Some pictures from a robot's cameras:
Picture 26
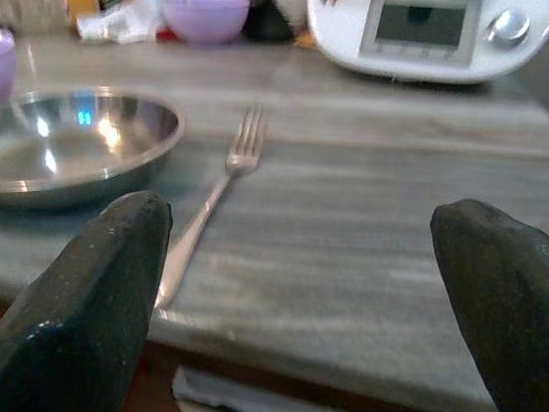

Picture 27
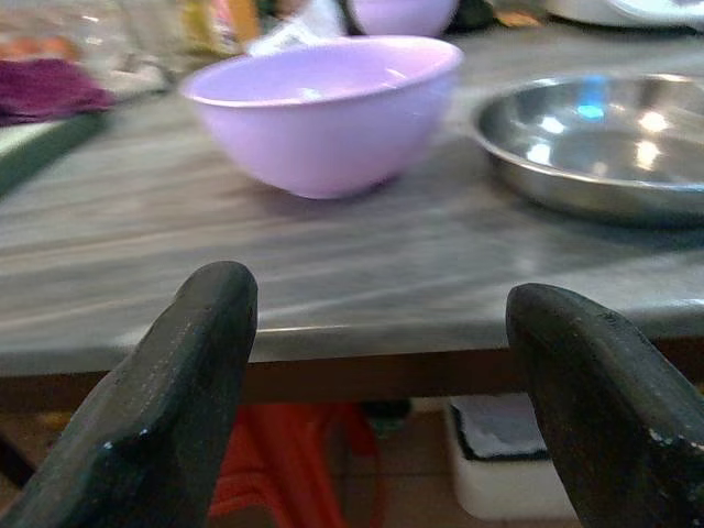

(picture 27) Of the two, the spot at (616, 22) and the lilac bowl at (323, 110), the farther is the spot at (616, 22).
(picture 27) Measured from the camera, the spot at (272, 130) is 19.7 cm away.
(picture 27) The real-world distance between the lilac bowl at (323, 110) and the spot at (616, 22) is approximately 47.1 cm.
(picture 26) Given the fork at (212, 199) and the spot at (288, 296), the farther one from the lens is the fork at (212, 199).
